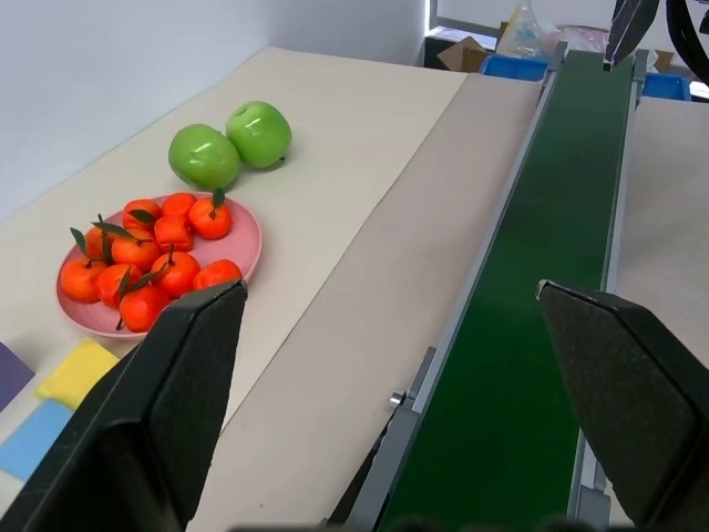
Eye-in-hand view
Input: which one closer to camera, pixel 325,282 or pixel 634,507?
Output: Pixel 634,507
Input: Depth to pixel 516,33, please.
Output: 1199mm
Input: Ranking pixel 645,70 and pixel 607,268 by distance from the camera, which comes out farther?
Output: Pixel 645,70
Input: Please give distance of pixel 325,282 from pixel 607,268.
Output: 227mm
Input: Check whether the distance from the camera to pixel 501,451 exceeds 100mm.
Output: Yes
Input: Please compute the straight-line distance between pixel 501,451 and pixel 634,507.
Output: 170mm
